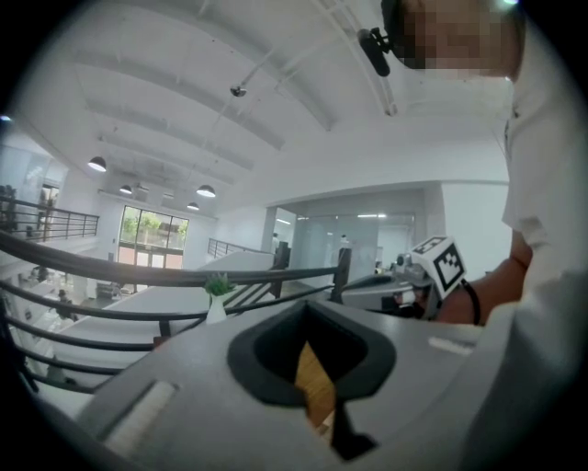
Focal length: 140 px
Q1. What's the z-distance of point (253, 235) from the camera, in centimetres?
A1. About 427.5 cm

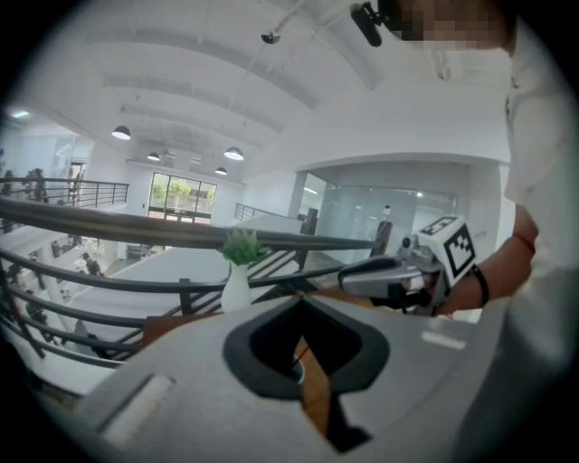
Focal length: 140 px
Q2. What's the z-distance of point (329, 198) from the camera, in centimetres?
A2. About 496.8 cm

